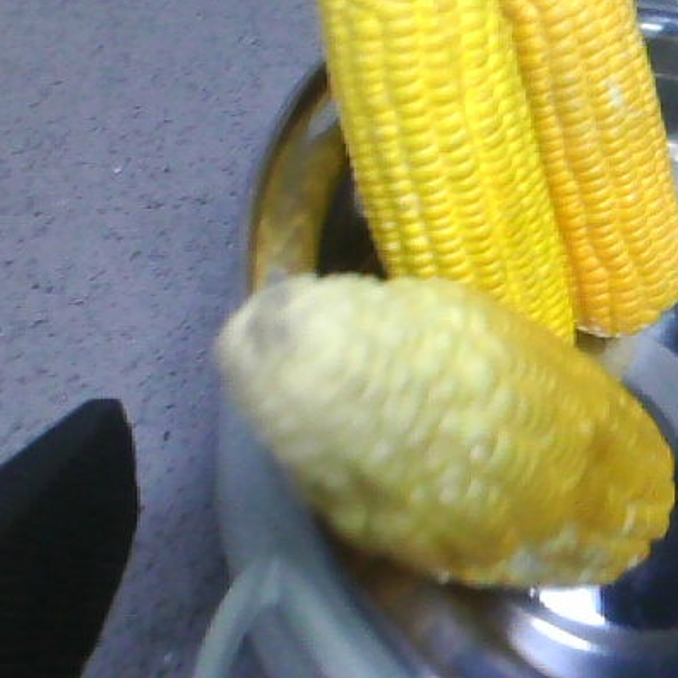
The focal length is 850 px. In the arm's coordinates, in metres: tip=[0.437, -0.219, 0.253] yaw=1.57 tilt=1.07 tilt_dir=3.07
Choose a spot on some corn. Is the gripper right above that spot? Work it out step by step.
Corn: at (437, 130)
Where the gripper would land: (407, 439)
Gap right in the image ≈ 0.013 m
Gap up in the image ≈ 0.095 m
Image right, in the arm's axes = (cos(yaw), sin(yaw)) = (cos(1.57), sin(1.57)) = (0.001, 1.000)
Image up, in the arm's axes = (-sin(yaw), cos(yaw)) = (-1.000, 0.001)
Move = gap right × image right + gap up × image up = 0.013 × (0.001, 1.000) + 0.095 × (-1.000, 0.001) = (-0.095, 0.013) m
Goal = tip + move = (0.437, -0.219) + (-0.095, 0.013) = (0.342, -0.206) m
Distance to move = √((-0.095)² + 0.013²) = 0.096 m
Lined up (within 0.02 m)? 0.096 ≥ 0.02, so no
